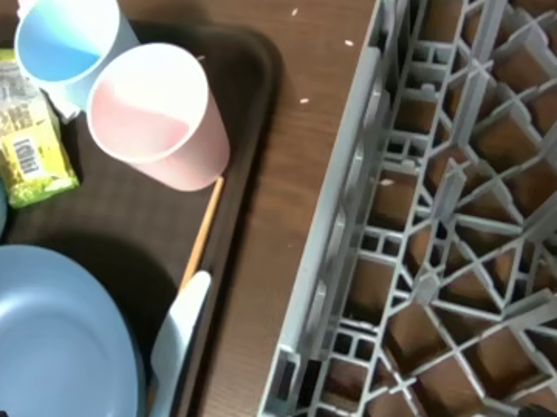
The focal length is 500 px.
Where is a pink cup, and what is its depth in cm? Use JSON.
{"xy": [155, 121], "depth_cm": 33.0}
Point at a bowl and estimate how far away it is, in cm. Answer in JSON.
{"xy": [10, 343], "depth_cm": 37.5}
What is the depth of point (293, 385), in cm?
24.9
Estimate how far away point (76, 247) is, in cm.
38.4
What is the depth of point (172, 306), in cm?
34.1
